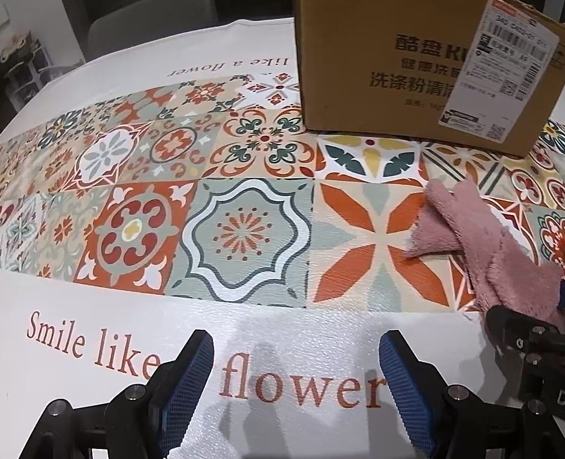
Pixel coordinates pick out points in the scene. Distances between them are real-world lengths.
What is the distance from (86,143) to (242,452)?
366 millimetres

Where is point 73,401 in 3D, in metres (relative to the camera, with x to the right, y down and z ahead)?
(-0.143, 0.109, 0.133)

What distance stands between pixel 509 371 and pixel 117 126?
1.431 ft

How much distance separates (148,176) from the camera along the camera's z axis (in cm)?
23.9

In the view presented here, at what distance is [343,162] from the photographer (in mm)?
223

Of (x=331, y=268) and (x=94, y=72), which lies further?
(x=94, y=72)

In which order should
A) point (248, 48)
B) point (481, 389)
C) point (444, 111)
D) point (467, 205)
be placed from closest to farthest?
point (481, 389) < point (467, 205) < point (444, 111) < point (248, 48)

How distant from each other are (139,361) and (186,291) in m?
0.05

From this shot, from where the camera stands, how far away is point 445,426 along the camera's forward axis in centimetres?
5.9

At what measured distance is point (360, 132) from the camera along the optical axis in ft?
0.80

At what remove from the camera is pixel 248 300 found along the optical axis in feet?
0.55

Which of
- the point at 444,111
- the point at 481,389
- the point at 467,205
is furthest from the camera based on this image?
the point at 444,111

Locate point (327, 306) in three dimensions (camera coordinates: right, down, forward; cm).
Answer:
(2.5, 4.3, 15.9)

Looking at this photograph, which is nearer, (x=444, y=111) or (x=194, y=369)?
(x=194, y=369)

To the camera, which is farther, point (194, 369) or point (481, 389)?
point (481, 389)

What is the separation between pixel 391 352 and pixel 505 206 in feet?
0.59

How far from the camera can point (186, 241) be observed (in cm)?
19.4

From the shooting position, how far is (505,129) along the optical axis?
7.70 inches

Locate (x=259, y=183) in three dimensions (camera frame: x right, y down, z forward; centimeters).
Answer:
(-1.7, -3.4, 21.8)

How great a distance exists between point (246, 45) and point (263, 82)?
0.520 ft

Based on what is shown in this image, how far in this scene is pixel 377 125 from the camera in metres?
0.23

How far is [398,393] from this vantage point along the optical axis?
0.09 metres

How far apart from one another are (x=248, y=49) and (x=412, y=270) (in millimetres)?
403
